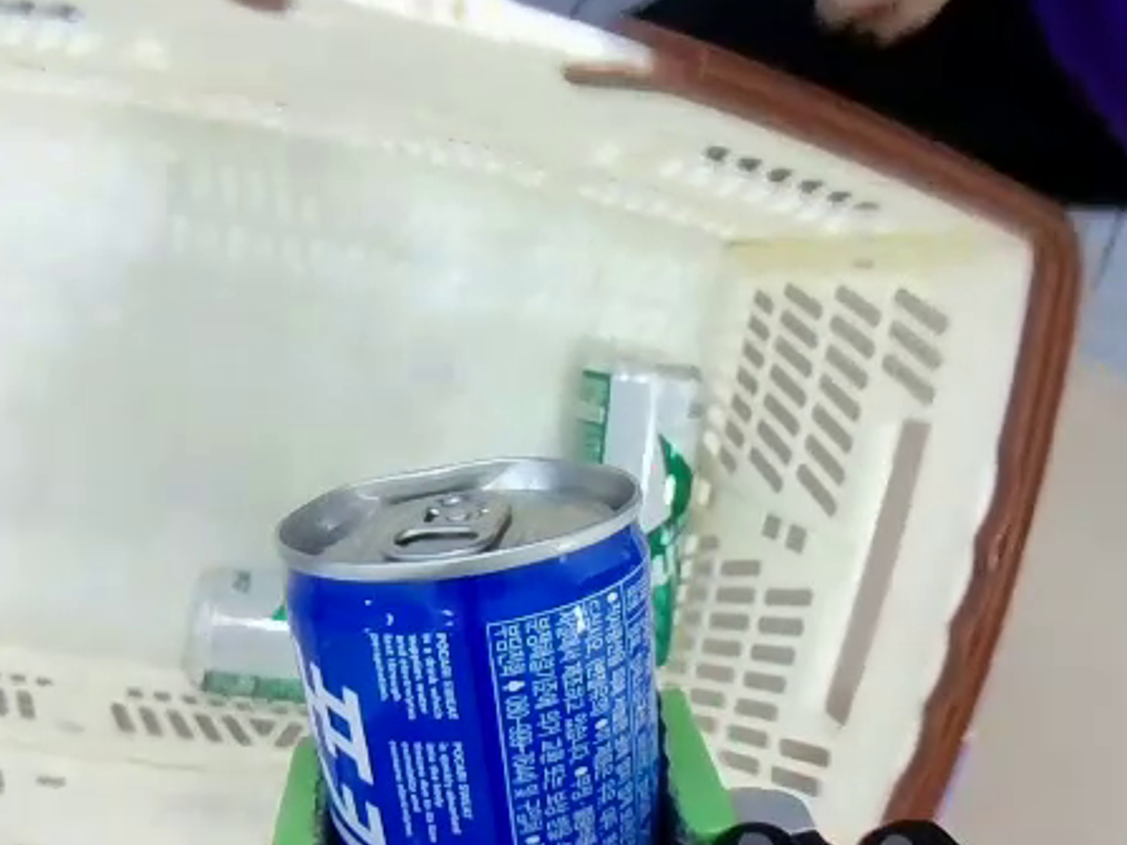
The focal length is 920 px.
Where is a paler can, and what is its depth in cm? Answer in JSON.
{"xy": [240, 636], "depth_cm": 35.9}
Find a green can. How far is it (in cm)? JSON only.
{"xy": [646, 442], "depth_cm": 36.7}
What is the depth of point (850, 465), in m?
0.301
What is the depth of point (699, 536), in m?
0.398
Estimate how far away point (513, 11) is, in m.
0.178
